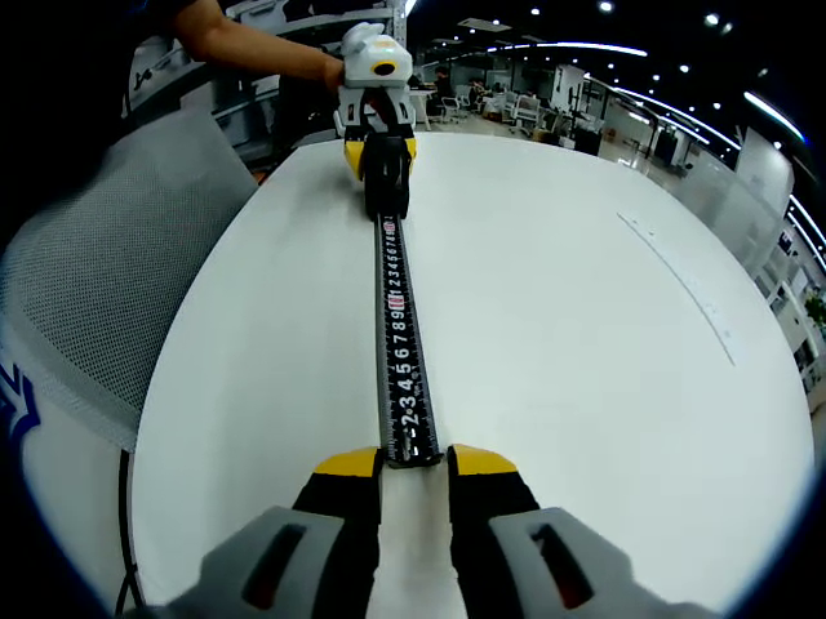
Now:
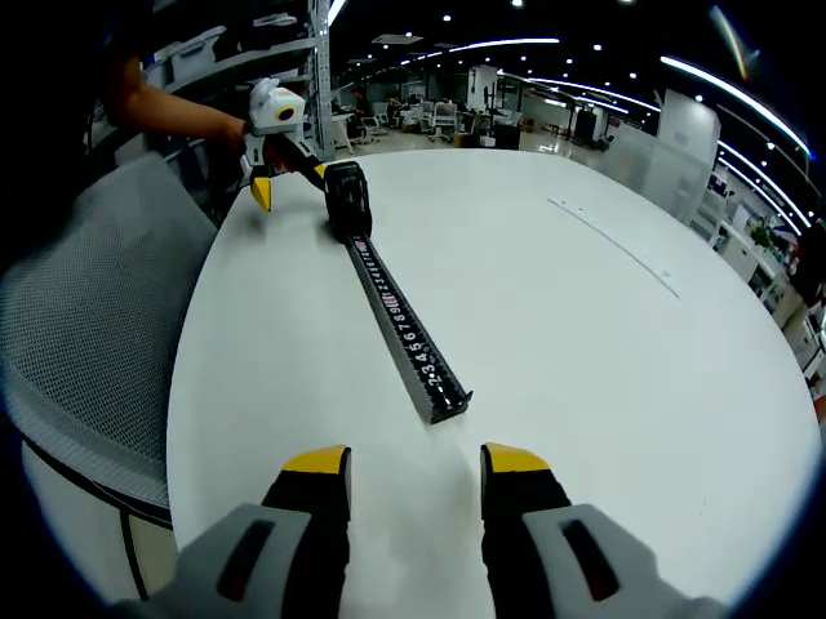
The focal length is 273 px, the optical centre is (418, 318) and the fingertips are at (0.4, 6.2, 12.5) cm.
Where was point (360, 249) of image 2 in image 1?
[387, 232]
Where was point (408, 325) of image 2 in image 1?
[405, 338]
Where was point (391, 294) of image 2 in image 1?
[401, 293]
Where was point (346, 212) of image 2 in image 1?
[380, 187]
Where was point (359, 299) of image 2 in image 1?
[368, 289]
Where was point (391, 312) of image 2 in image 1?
[392, 317]
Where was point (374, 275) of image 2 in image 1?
[391, 265]
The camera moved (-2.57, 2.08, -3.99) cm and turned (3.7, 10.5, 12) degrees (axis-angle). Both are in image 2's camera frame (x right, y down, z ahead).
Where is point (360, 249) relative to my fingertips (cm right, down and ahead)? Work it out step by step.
Same point in image 1: (387, 232)
Lens distortion: small
Without the rotation = (387, 232) rotated by (-3.7, -10.5, -12) degrees = (320, 261)
Disparity in x = 320 - 360 = -40 px
Pixels from centre = 320 - 418 = -98 px
Depth = (focal length × move right - pixels from centre × move ahead) / disparity = (273 × (-2.57) - (-98) × (-3.99)) / (-40) = (-701.61 - 391.02) / (-40) = -1092.63 / (-40) = 27.3 cm
Right of the camera ≈ -6.0 cm
Down from the camera ≈ -7.1 cm
From the fingertips = (right, down, depth) - fingertips = (-6.0, -7.1, 27.3) - (0.4, 6.2, 12.5) = (-6.4, -13.3, 14.8) cm
Between the fingers? no
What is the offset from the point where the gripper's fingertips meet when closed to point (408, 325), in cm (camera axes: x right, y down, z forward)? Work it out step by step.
Same point in image 1: (405, 338)
Lens distortion: small
Without the rotation = (405, 338) rotated by (-3.7, -10.5, -12) degrees = (360, 364)
Disparity in x = 360 - 408 = -48 px
Pixels from centre = 360 - 418 = -58 px
Depth = (focal length × move right - pixels from centre × move ahead) / disparity = (273 × (-2.57) - (-58) × (-3.99)) / (-48) = (-701.61 - 231.42) / (-48) = -933.03 / (-48) = 19.4 cm
Right of the camera = (x - centre x) × depth / focal length = (408 - 418) × 19.4 / 273 = -0.7 cm
Down from the camera = (y - centre y) × depth / focal length = (325 - 318) × 19.4 / 273 = 0.5 cm
From the fingertips = (right, down, depth) - fingertips = (-0.7, 0.5, 19.4) - (0.4, 6.2, 12.5) = (-1.1, -5.7, 6.9) cm
Between the fingers? no
